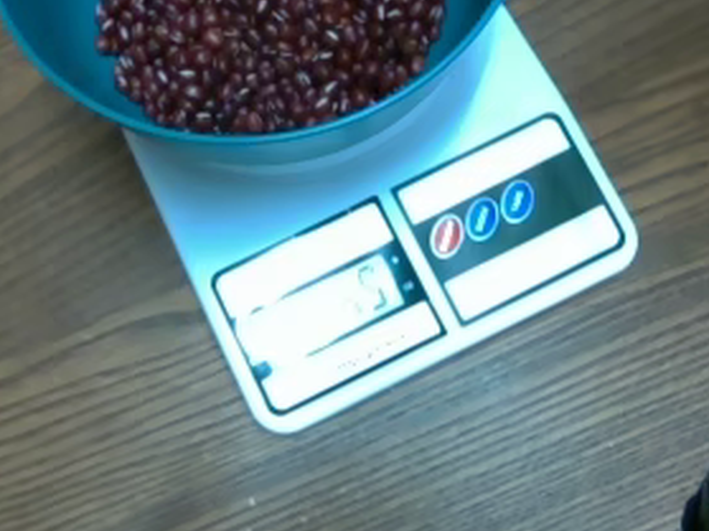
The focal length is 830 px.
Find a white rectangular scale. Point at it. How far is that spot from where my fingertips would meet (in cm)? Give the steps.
Where the fingertips would meet: at (291, 529), depth ≈ 9.5 cm
White rectangular scale: at (379, 250), depth ≈ 29.7 cm
Forward = object depth − fingertip depth = 29.7 − 9.5 = 20.2 cm
Right of the fingertips ≈ 3.0 cm
Down from the fingertips ≈ -2.9 cm
Straight-line distance = √(forward² + right² + down²) = √(20.2² + 3.0² + (-2.9)²) = 20.6 cm
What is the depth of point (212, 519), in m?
0.295
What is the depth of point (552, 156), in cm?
30.1
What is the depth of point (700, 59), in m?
0.328
